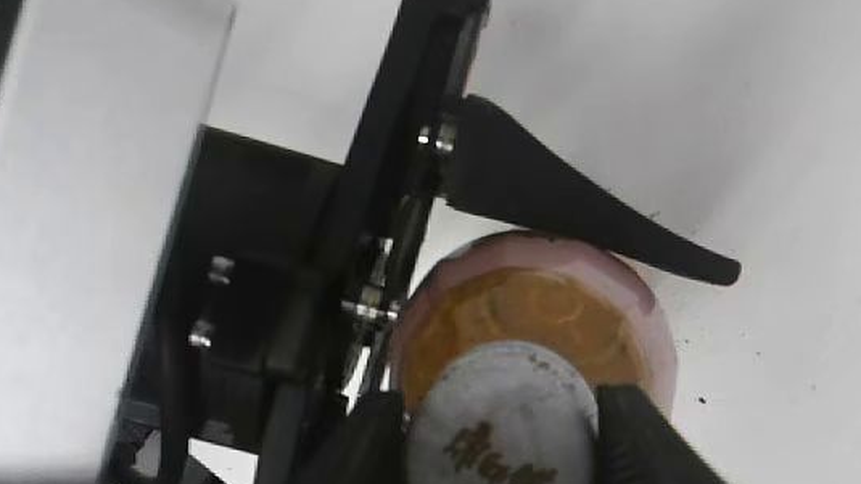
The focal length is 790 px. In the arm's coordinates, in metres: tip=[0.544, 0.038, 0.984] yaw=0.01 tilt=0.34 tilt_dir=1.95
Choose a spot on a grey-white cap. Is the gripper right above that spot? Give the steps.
Grey-white cap: at (502, 446)
Where the gripper would land: (503, 449)
Error right in the picture ≈ 0.001 m
Error up in the picture ≈ 0.004 m
Picture right, in the arm's axes = (cos(yaw), sin(yaw)) = (cos(0.01), sin(0.01)) = (1.000, 0.010)
Picture up, in the arm's axes = (-sin(yaw), cos(yaw)) = (-0.010, 1.000)
Move = error right × picture right + error up × picture up = 0.001 × (1.000, 0.010) + 0.004 × (-0.010, 1.000) = (0.001, 0.004) m
Target = tip + move = (0.544, 0.038) + (0.001, 0.004) = (0.545, 0.042) m
Distance to move = √(0.001² + 0.004²) = 0.004 m
Lined up (within 0.02 m)? 0.004 < 0.02, so yes
